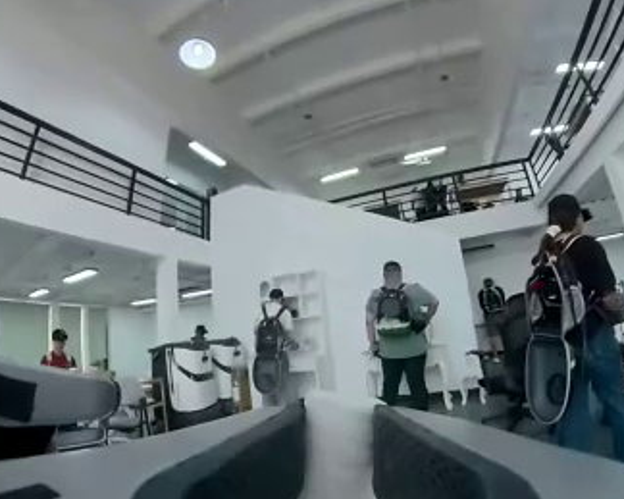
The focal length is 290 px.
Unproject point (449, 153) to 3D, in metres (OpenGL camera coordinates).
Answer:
(3.993, 2.899, -7.857)

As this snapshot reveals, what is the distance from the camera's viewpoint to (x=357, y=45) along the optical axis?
499.4cm

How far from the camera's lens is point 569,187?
3.006 m

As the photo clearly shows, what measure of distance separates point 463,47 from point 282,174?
5.310 metres

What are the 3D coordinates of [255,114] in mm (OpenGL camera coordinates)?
(-1359, 3149, -6564)

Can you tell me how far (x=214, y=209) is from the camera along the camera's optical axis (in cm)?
518.1

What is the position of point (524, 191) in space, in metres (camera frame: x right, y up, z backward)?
(4.209, 1.225, -4.922)

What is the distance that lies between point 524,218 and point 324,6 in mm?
5041

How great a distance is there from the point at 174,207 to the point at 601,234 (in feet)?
28.188

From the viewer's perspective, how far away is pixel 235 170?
723.4 cm

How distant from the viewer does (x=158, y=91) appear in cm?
458.2

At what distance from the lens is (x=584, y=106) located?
2.664 meters

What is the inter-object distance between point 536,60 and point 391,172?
16.423ft

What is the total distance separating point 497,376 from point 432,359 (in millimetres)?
1052

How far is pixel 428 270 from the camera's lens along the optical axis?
3477mm

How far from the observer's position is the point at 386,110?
6.514m

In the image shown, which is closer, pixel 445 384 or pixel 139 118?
pixel 445 384

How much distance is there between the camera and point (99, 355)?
759.0 cm

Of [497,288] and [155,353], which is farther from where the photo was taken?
[497,288]

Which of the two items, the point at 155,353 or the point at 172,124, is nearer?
the point at 155,353

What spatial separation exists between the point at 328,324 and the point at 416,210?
10.092 feet
